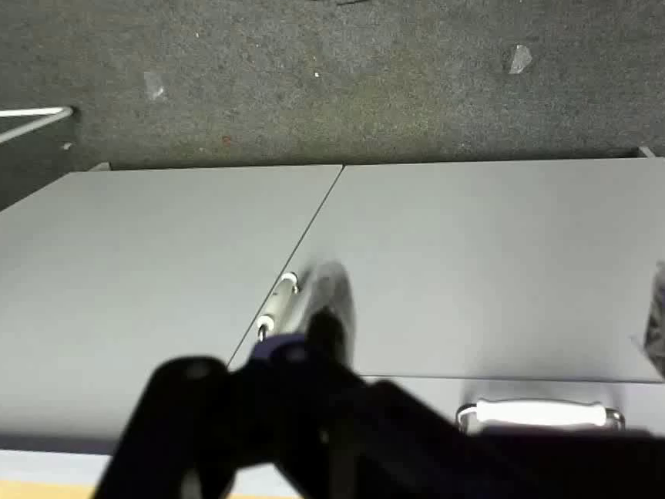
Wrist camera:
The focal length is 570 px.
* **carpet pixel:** (378,90)
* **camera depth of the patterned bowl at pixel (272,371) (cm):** Not found
